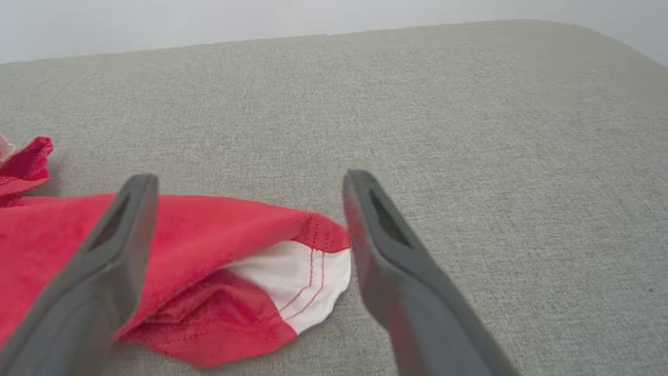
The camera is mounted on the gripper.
Operator: What's the 3D distance point column 82, row 371 to point column 73, row 38?
A: 640 mm
B: 335 mm
C: 175 mm
D: 1224 mm
Robot: A: 640 mm
Operator: Is point column 88, row 28 nearer to the point the photo was taken from than point column 320, row 159?
A: Yes
B: No
Robot: B: No
Operator: So how far away from us is point column 370, row 262 in this picture?
A: 215 mm
B: 138 mm
C: 57 mm
D: 89 mm
Robot: D: 89 mm
Operator: Order point column 73, row 38 and point column 477, row 59 by distance to the camera: which is closest?
A: point column 477, row 59
B: point column 73, row 38
Robot: A: point column 477, row 59
Operator: Need depth of point column 266, row 44 from the camera.
A: 198 mm
B: 921 mm
C: 427 mm
D: 1986 mm
Robot: C: 427 mm
Operator: Is point column 82, row 371 in excess of 89 mm from the lens?
A: No
B: Yes
Robot: A: No
Operator: How far from point column 370, row 262 is point column 88, row 28?
A: 421 mm
B: 1400 mm
C: 628 mm
D: 938 mm
Robot: C: 628 mm
